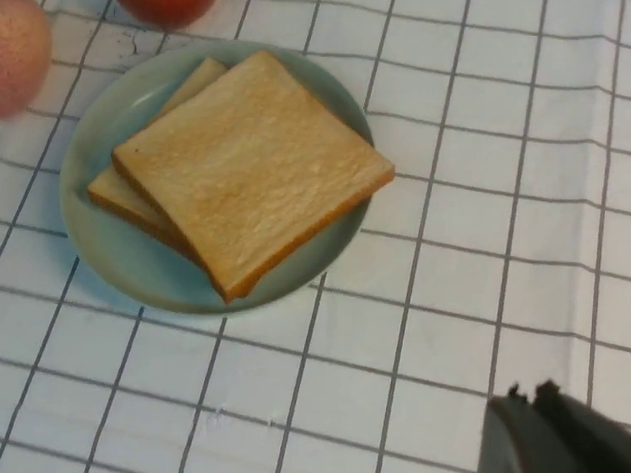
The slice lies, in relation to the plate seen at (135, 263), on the right side of it in the image.
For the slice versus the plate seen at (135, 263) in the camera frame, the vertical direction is up.
